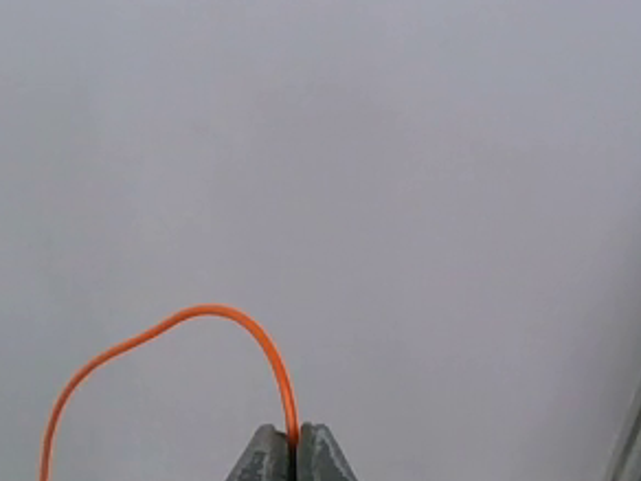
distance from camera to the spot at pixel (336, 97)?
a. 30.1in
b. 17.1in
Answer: b
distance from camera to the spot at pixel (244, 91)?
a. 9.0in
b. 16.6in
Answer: b
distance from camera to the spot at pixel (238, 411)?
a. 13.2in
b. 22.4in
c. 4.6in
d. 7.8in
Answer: b
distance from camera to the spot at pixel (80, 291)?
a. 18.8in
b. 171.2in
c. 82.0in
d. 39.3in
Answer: a
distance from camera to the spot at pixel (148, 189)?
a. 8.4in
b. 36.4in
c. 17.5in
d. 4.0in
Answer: c
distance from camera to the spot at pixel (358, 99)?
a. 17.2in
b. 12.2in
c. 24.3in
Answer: a
